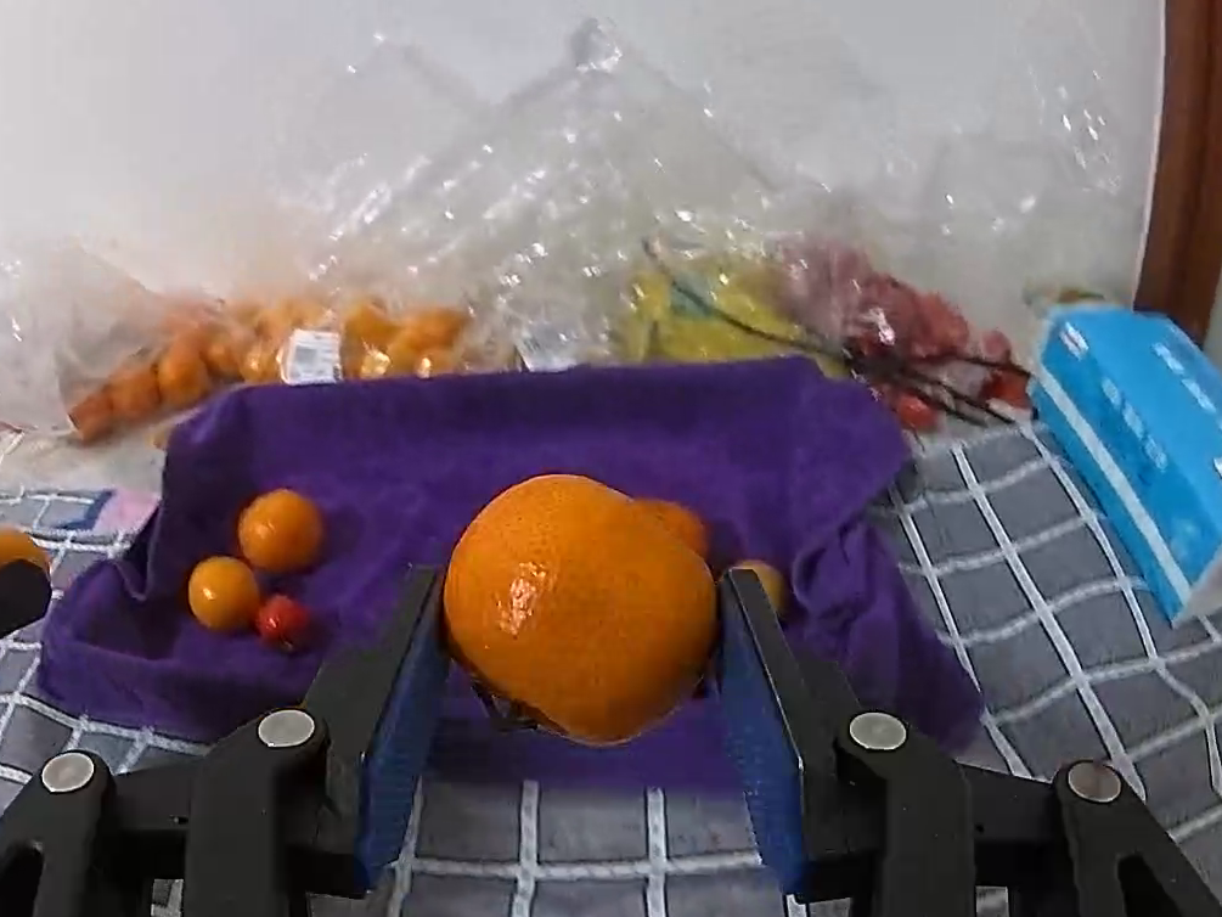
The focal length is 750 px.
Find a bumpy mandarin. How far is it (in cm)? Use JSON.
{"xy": [581, 605], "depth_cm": 9.8}
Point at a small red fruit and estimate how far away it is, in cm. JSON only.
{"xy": [280, 617], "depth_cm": 28.5}
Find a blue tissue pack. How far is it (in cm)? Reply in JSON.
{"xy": [1177, 459], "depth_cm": 23.4}
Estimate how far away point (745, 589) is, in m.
0.10
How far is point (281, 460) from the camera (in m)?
0.40
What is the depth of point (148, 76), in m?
0.46
